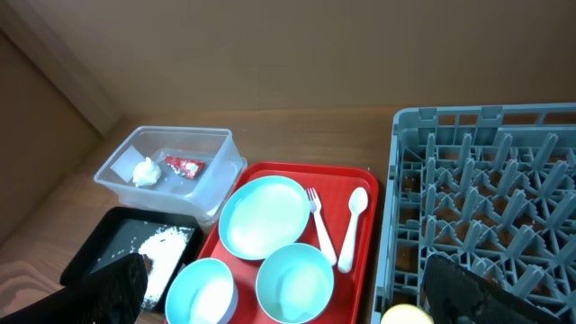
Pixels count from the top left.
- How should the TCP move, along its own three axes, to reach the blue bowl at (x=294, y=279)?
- right by 1.4 centimetres, down by 30.3 centimetres, forward by 28.2 centimetres
